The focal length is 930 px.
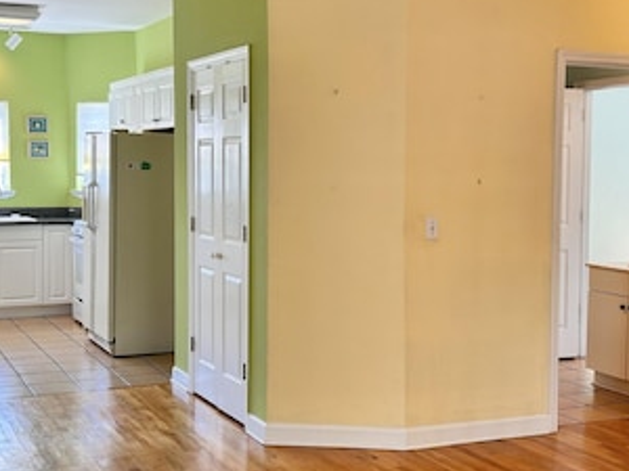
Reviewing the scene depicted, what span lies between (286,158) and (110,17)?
3.86 m

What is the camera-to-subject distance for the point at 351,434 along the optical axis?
4.72 meters

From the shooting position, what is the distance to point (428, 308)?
4.73m

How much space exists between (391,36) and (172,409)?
2476 mm

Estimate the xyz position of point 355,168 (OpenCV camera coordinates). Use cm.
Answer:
(20, -34, 465)

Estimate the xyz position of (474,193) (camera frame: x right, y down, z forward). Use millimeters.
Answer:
(821, -216, 4792)

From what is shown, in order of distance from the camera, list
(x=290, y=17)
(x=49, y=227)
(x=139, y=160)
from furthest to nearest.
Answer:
(x=49, y=227) > (x=139, y=160) > (x=290, y=17)

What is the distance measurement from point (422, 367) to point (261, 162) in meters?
1.33

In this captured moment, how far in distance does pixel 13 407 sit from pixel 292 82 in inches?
100.0

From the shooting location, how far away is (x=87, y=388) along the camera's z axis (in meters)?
5.91

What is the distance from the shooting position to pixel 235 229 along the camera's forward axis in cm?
504

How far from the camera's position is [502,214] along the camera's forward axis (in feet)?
15.9

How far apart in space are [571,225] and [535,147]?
1937 mm

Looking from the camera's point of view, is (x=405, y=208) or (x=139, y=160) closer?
(x=405, y=208)

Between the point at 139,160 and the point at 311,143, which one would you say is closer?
the point at 311,143

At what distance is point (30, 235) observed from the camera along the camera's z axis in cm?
860

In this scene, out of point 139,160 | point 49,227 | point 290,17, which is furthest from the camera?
point 49,227

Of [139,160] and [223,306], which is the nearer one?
[223,306]

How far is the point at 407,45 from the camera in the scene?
15.0 ft

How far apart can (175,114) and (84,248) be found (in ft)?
6.65

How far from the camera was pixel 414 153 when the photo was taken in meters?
4.64

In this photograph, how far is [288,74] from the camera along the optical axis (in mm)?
4630

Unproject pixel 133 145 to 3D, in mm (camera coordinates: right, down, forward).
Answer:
(-1336, -664, 6825)
